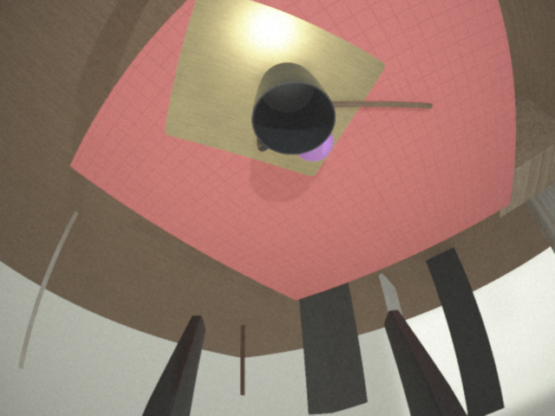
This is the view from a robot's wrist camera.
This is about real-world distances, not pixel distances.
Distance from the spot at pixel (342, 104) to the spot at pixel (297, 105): 7.2 centimeters
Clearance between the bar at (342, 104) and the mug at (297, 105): 3.0 centimeters
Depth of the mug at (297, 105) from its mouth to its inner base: 10.7 centimeters
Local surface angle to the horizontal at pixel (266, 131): 87 degrees
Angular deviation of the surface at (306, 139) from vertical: 2 degrees
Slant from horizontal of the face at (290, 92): 0 degrees
